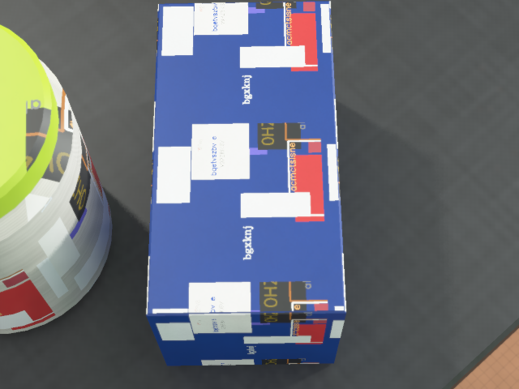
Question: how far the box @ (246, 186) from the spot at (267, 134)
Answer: 2.3 centimeters

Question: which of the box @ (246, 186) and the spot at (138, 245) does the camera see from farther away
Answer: The spot at (138, 245)

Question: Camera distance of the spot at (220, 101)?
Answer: 35.4 centimeters

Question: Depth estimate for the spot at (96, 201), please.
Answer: 36.7 centimeters

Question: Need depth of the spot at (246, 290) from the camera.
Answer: 32.4 centimeters

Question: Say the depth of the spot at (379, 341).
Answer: 38.9 centimeters

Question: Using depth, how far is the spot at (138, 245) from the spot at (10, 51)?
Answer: 12.0 centimeters

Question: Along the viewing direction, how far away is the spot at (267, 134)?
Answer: 34.8 centimeters

